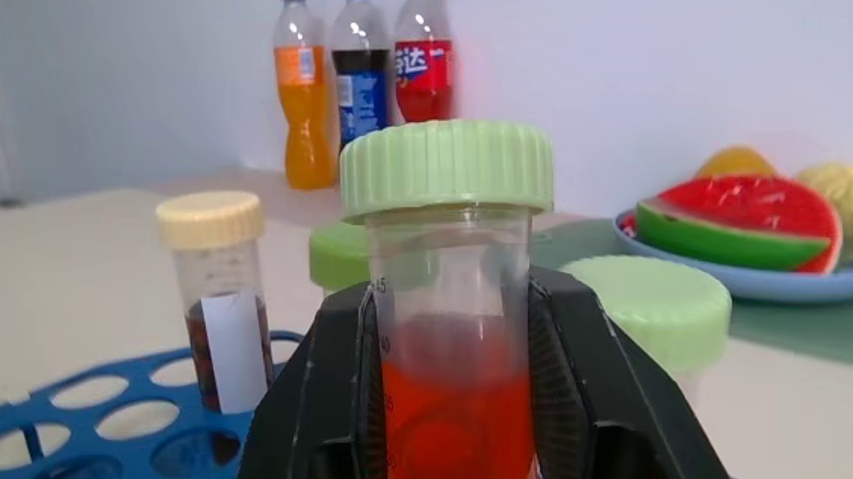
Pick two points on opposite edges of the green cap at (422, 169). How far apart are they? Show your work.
Actual size ≈ 3.1 cm
Opposite edges: (342, 174), (551, 162)
Size in the image = √((551 - 342)² + (174 - 162)²) = 209 px
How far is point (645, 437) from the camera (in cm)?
6.4
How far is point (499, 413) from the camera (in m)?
0.09
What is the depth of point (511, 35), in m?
0.64
